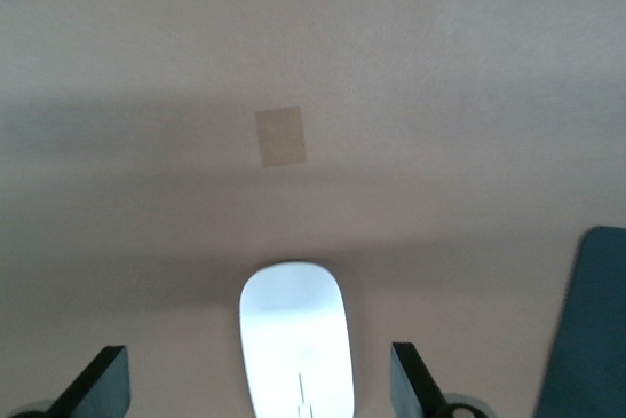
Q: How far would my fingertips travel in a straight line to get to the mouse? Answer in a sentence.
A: The mouse sits 3 inches from the gripper's fingertips.
